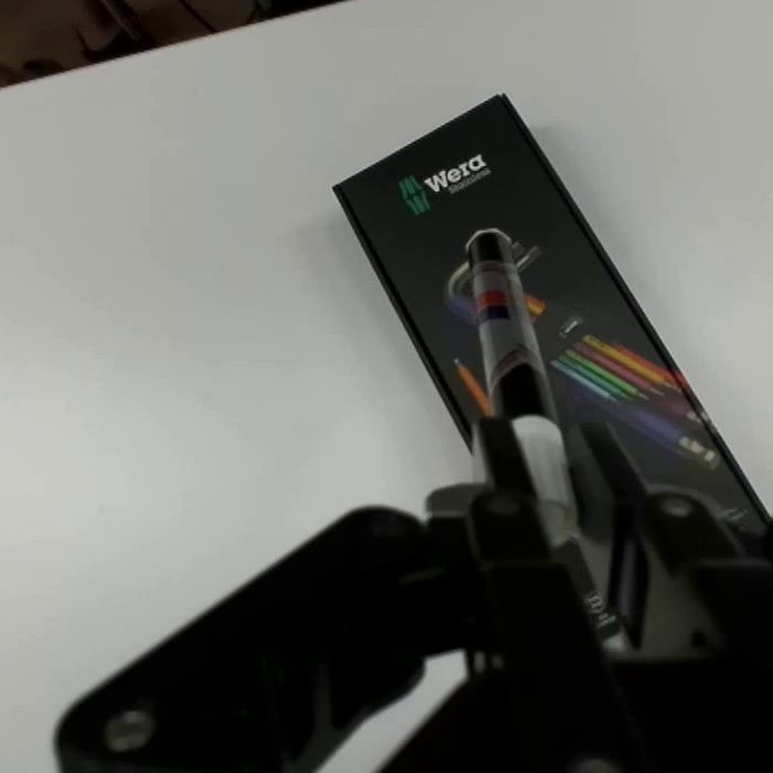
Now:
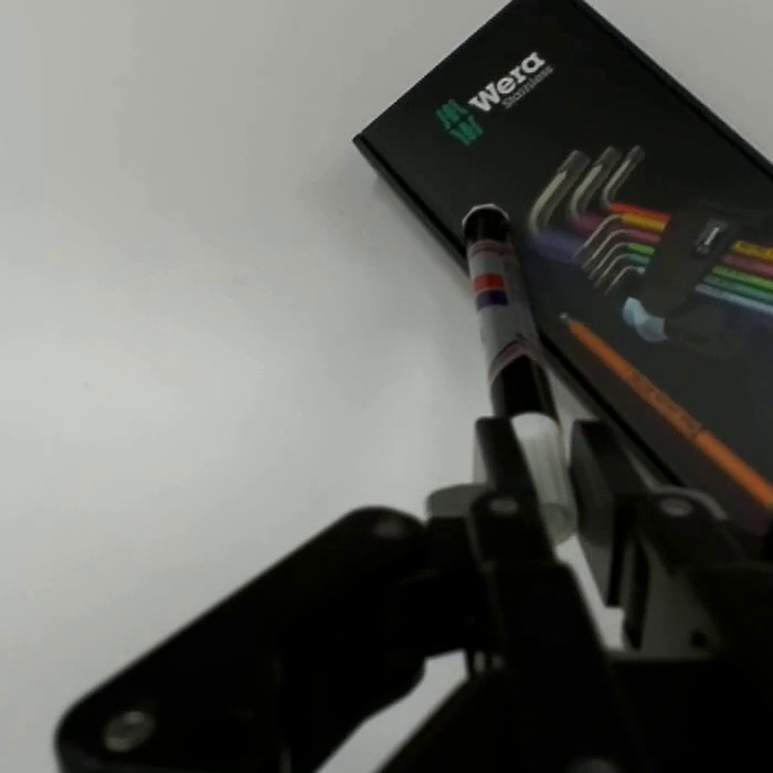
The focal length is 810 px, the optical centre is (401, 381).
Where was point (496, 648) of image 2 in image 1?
on the gripper
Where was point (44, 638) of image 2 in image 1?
hidden
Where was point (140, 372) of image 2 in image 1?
[142, 487]
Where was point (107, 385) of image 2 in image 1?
[115, 504]
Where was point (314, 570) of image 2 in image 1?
on the gripper
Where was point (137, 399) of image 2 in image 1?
[145, 509]
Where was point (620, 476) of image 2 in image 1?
on the gripper
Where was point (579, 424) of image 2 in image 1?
on the gripper
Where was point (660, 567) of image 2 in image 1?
on the gripper
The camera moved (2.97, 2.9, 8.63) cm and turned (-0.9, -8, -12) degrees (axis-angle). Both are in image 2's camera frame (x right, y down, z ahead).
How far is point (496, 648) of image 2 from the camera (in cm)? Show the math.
Same point in image 1: it moves with the camera, so can't triangulate
Depth ≈ 9.0 cm
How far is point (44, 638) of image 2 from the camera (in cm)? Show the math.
Same point in image 1: hidden, so can't triangulate
Depth ≈ 33.1 cm
